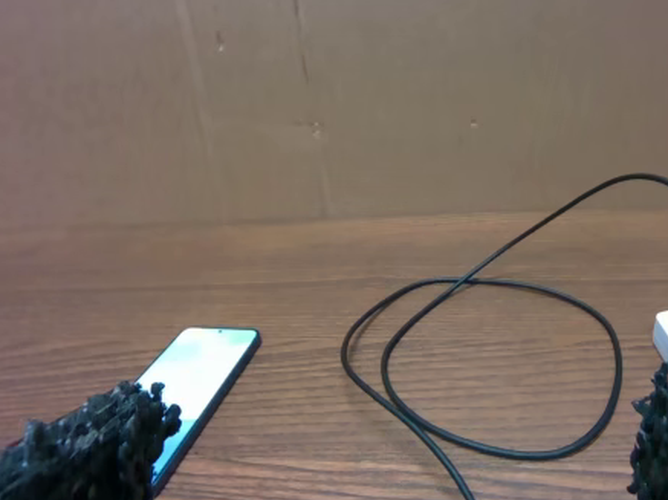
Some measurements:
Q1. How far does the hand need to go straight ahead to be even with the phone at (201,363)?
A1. 10 in along the approach axis.

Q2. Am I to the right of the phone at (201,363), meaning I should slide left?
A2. Yes

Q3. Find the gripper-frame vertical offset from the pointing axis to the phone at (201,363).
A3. Move 7 in down.

